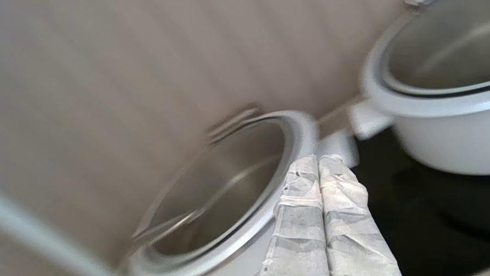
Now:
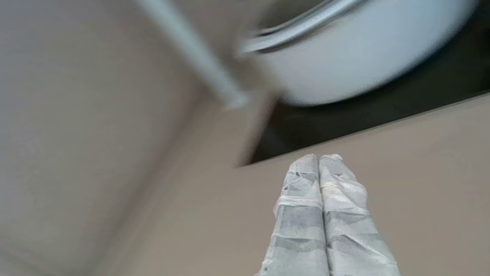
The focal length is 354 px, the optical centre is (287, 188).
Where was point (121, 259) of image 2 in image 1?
out of view
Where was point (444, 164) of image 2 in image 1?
out of view
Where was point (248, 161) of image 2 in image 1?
out of view
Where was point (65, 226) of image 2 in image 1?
out of view
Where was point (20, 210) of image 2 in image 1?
out of view
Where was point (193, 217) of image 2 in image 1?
out of view
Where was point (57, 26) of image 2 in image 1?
out of view
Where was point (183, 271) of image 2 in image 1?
out of view
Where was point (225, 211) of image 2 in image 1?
out of view
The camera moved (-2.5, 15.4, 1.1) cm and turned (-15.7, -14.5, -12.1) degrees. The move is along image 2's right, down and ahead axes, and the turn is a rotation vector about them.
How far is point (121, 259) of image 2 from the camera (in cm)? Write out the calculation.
Match in image 1: out of view, so can't triangulate
Estimated depth ≈ 56.1 cm
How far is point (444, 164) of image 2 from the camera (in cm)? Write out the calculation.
Match in image 1: out of view, so can't triangulate
Estimated depth ≈ 30.9 cm
